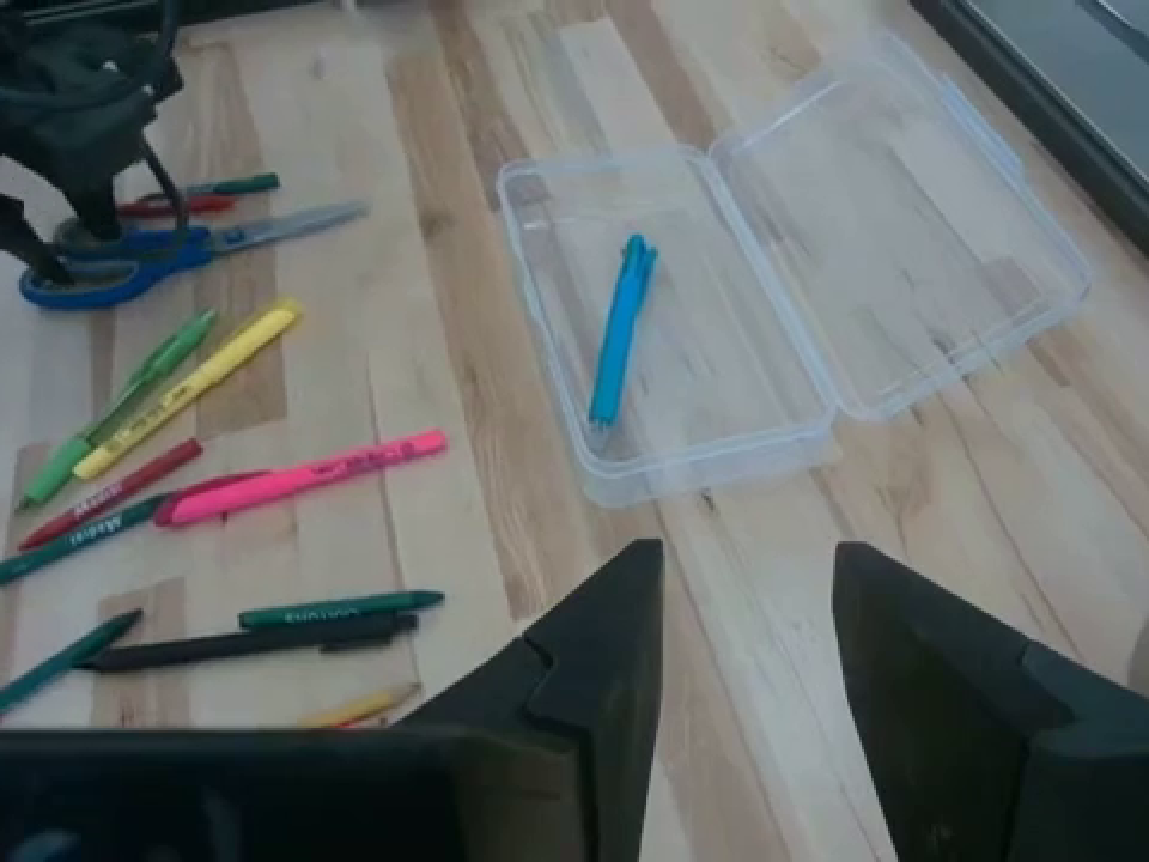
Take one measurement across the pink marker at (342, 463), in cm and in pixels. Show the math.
True size: about 13.8 cm
Opposite edges: (155, 513), (444, 437)
Size in the image = sqrt((444 - 155)^2 + (513 - 437)^2) = 299 px
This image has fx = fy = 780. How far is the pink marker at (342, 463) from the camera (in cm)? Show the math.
Distance from the camera = focal length * true size / size in the image = 780 * 13.8 / 299 = 36.0 cm
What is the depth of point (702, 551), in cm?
36.3
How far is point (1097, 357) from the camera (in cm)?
42.1
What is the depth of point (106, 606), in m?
0.349
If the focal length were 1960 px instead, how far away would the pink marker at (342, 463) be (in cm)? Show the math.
Distance from the camera = focal length * true size / size in the image = 1960 * 13.8 / 299 = 90.5 cm
